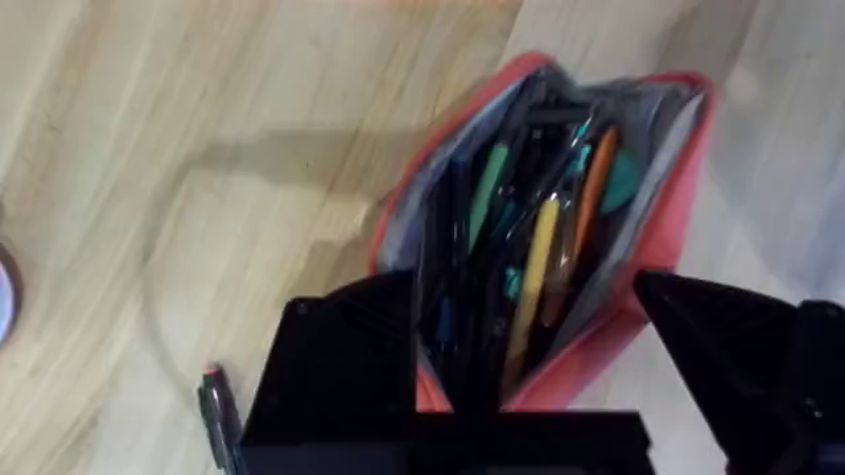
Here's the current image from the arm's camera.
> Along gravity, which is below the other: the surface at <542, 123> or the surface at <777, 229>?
the surface at <777, 229>
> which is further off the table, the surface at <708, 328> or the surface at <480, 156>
the surface at <708, 328>
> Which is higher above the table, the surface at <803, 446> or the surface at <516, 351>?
the surface at <803, 446>
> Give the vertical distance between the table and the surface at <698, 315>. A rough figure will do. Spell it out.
one hundred sixty-six millimetres
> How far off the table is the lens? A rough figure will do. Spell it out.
two hundred eighty millimetres
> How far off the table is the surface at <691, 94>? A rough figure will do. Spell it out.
ninety millimetres
